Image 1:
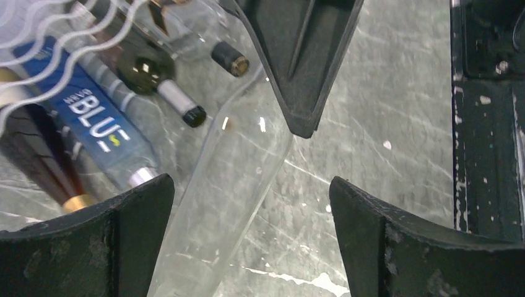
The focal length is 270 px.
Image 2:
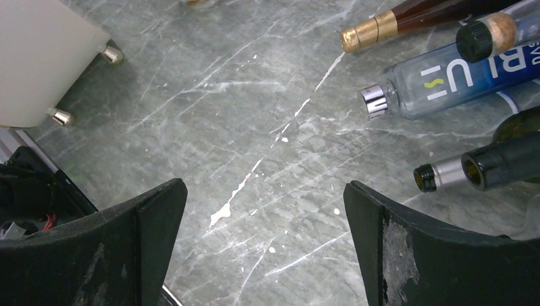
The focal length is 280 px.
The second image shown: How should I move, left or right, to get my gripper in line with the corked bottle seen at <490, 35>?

Should be right.

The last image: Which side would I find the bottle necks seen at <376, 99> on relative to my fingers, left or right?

Right, judging by the image.

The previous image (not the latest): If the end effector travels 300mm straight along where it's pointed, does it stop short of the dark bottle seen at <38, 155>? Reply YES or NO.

NO

